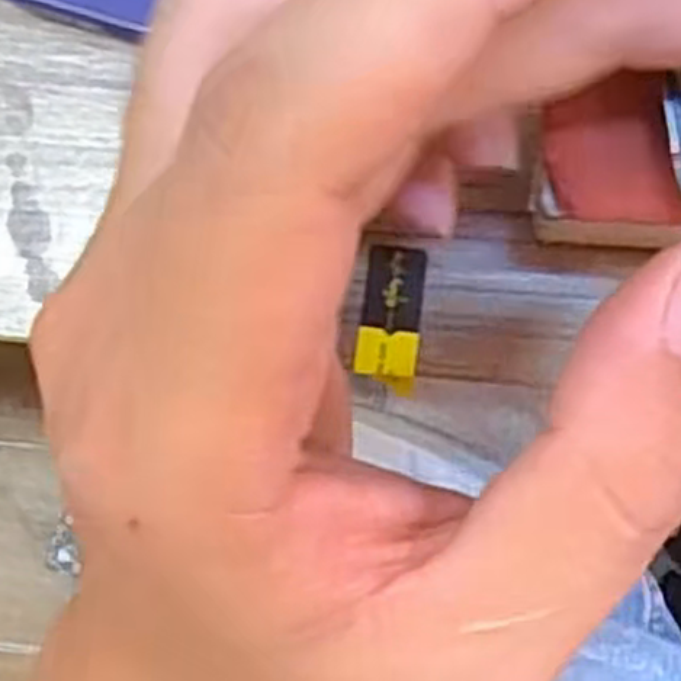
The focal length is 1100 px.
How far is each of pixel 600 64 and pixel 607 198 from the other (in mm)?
35

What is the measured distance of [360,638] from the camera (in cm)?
14.8

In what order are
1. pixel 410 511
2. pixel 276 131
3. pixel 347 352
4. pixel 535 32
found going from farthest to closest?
pixel 347 352 → pixel 410 511 → pixel 535 32 → pixel 276 131

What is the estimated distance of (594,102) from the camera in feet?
0.544

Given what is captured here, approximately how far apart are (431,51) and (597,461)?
2.27 inches

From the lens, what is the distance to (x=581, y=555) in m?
0.140

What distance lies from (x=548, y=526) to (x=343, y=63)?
6.7 cm

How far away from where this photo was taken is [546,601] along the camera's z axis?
0.466 feet

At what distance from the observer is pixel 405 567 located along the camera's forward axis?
0.494 ft

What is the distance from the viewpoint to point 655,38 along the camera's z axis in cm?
13.6

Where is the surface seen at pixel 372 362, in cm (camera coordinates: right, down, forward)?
(0.6, 0.4, 21.1)

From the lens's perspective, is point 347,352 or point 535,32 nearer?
point 535,32

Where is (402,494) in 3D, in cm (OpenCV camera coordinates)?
(0.9, 2.2, 15.3)

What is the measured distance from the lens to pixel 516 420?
41.5 cm

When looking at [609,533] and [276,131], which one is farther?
[609,533]

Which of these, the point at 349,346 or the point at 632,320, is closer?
the point at 632,320

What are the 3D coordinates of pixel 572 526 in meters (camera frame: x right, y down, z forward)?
(0.030, 0.024, 0.140)

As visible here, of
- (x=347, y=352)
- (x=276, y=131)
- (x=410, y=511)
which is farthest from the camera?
(x=347, y=352)

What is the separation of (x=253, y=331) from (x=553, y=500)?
0.158ft

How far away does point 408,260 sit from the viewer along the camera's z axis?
21.1cm

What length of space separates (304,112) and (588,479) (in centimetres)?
6.1

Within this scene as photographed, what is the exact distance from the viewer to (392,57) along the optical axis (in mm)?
107

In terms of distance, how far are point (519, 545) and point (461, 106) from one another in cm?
5.7
